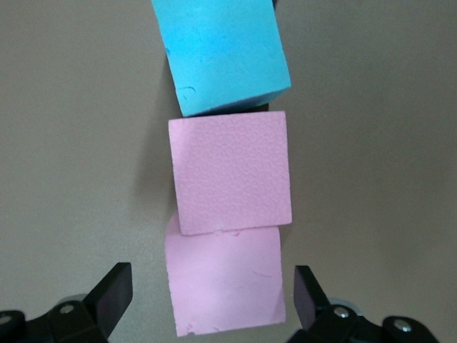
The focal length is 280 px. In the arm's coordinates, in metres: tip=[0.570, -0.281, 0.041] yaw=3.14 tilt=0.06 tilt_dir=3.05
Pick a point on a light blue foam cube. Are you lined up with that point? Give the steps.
Light blue foam cube: at (225, 53)
Spot straight below the gripper: (213, 279)
Offset right in the image ≈ 0.009 m
Offset up in the image ≈ 0.125 m
Image right, in the arm's axes = (cos(yaw), sin(yaw)) = (cos(3.14), sin(3.14)) = (-1.000, 0.002)
Image up, in the arm's axes = (-sin(yaw), cos(yaw)) = (-0.002, -1.000)
Move = offset right × image right + offset up × image up = 0.009 × (-1.000, 0.002) + 0.125 × (-0.002, -1.000) = (-0.009, -0.125) m
Goal = tip + move = (0.570, -0.281) + (-0.009, -0.125) = (0.561, -0.406) m
Length of the move = √((-0.009)² + (-0.125)²) = 0.125 m
Lined up (within 0.02 m)? 0.125 ≥ 0.02, so no
